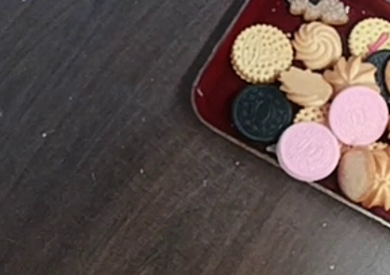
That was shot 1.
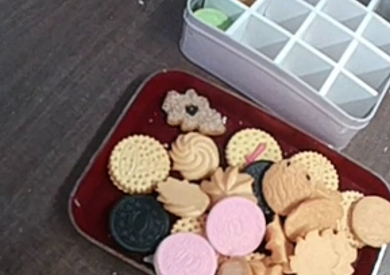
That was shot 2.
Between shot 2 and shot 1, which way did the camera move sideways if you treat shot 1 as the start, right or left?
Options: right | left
right
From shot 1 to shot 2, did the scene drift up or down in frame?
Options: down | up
down
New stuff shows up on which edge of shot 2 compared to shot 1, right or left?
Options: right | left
right
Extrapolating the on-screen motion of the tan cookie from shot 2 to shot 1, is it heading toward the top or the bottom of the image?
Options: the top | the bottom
the top
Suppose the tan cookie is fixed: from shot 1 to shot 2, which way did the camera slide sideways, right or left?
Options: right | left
right
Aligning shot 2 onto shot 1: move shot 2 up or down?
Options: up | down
up
